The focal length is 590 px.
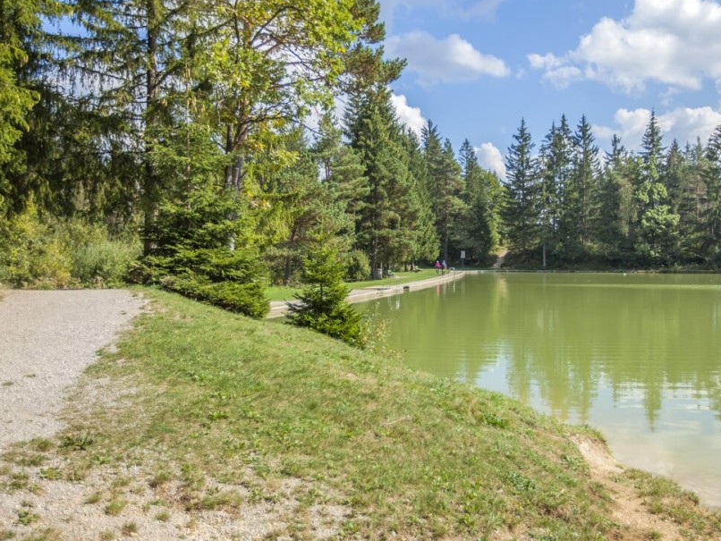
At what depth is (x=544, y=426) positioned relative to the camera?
25.9ft

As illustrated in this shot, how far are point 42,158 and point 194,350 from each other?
9518 mm

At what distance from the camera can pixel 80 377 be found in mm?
7152

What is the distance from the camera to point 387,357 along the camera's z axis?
12647 millimetres

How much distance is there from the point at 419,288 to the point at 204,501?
35.3 metres

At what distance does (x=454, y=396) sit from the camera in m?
7.87

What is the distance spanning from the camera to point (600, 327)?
2063 cm

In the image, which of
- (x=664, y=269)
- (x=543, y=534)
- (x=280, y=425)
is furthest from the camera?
(x=664, y=269)

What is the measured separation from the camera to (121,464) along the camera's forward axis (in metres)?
5.03

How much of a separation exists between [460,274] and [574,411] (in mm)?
49854

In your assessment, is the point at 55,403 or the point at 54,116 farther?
the point at 54,116

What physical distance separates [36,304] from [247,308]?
4.03m

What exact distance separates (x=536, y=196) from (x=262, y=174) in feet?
203

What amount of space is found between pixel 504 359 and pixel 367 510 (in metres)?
10.8

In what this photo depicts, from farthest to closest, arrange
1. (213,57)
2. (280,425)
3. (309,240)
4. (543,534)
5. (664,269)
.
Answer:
(664,269), (309,240), (213,57), (280,425), (543,534)

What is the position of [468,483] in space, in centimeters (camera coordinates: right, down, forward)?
(96, 189, 529)

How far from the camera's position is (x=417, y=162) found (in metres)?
63.2

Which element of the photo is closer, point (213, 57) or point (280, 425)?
point (280, 425)

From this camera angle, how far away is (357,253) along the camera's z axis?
3816 centimetres

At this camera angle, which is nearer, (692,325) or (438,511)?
(438,511)

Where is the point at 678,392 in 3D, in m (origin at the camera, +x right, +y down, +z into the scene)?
(6.19, 2.37, 11.49)

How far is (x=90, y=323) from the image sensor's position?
32.0 ft

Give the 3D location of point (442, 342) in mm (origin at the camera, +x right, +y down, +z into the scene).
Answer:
(2397, 2087, 17363)
